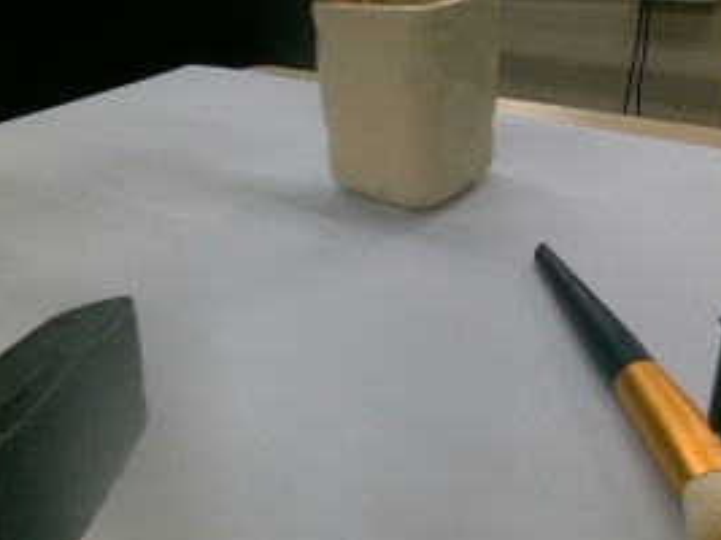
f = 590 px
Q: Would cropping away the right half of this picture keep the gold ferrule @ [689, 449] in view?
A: no
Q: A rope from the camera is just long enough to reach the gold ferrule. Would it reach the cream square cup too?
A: no
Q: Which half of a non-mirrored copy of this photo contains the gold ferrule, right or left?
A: right
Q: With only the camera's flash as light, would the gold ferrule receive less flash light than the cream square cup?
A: no
